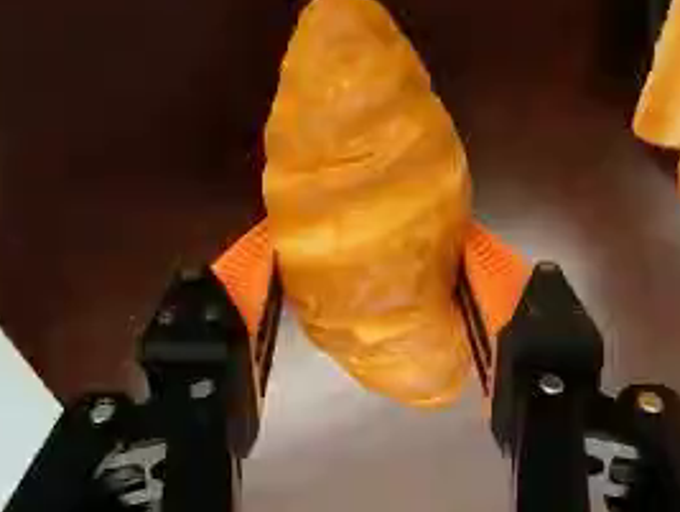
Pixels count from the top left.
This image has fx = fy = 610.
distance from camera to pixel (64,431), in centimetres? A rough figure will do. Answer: 13 centimetres.
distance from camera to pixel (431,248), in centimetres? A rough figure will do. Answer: 16 centimetres.
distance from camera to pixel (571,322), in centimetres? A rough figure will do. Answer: 14 centimetres.
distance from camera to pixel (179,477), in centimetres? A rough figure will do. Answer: 12 centimetres.
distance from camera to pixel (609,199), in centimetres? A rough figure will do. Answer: 21 centimetres.
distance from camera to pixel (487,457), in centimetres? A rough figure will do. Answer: 26 centimetres.
